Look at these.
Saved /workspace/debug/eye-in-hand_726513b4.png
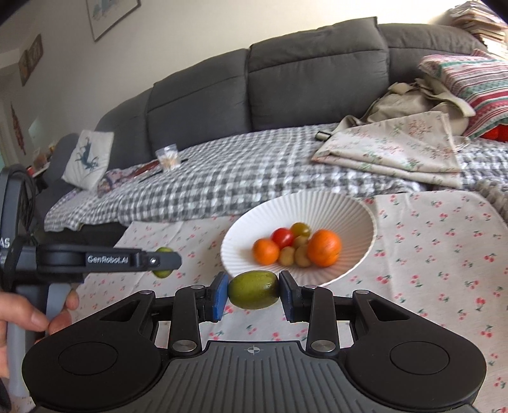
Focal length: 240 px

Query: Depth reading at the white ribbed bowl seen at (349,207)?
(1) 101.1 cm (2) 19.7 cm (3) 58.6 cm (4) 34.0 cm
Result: (4)
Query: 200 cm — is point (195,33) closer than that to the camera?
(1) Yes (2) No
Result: (1)
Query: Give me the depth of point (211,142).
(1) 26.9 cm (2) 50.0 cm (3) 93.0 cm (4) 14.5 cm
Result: (3)
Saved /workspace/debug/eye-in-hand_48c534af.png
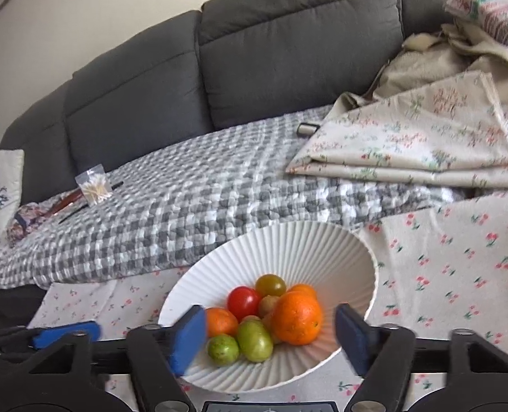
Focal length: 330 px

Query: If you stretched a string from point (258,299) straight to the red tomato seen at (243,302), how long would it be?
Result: 1.5 cm
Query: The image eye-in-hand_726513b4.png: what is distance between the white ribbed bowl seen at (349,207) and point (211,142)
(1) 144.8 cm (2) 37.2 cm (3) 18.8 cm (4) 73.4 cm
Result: (4)
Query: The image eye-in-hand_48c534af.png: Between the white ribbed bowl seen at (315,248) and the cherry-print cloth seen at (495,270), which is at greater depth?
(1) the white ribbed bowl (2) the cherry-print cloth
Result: (1)
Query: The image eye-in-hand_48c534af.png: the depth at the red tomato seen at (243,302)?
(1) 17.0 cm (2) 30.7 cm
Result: (2)
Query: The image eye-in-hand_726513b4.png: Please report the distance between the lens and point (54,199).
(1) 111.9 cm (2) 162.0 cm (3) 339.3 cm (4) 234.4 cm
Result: (1)
